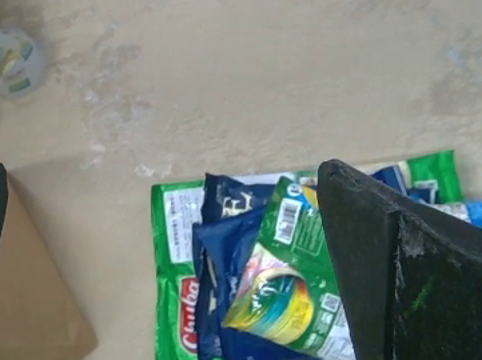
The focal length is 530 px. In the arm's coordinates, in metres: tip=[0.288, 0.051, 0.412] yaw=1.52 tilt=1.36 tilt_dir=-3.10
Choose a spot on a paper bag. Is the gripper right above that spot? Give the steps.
Paper bag: pixel (32, 335)
Going straight down, the gripper lands at: (319, 292)
Gap right in the picture ≈ -0.264 m
Gap up in the picture ≈ -0.026 m
Picture right, in the arm's axes = (cos(yaw), sin(yaw)) = (cos(1.52), sin(1.52)) = (0.051, 0.999)
Picture up, in the arm's axes = (-sin(yaw), cos(yaw)) = (-0.999, 0.051)
Move = gap right × picture right + gap up × picture up = -0.264 × (0.051, 0.999) + (-0.026) × (-0.999, 0.051) = (0.013, -0.265) m
New position = tip + move = (0.288, 0.051) + (0.013, -0.265) = (0.301, -0.214) m
Length of the move = √(0.013² + (-0.265)²) = 0.265 m
Lined up (within 0.02 m)? 0.265 ≥ 0.02, so no
